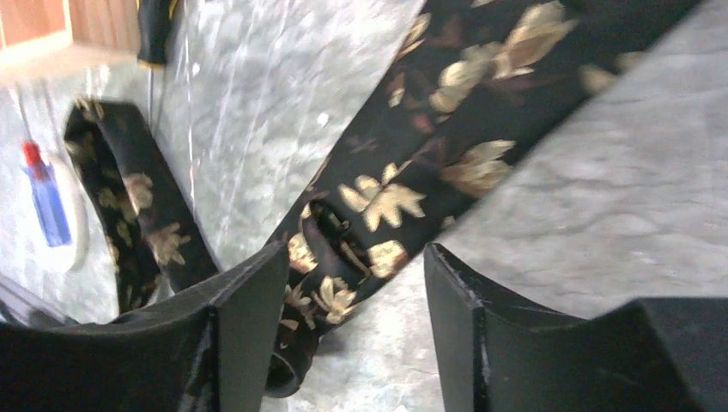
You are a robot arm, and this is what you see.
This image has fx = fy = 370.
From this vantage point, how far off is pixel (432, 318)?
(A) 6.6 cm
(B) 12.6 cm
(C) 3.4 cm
B
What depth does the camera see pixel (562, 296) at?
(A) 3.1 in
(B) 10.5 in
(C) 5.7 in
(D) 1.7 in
C
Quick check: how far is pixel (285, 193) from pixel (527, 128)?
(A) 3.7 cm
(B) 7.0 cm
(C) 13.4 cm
C
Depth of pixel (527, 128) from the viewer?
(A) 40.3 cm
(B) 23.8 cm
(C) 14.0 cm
C
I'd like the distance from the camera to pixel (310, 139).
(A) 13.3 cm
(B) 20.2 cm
B
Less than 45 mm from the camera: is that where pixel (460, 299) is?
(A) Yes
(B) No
B
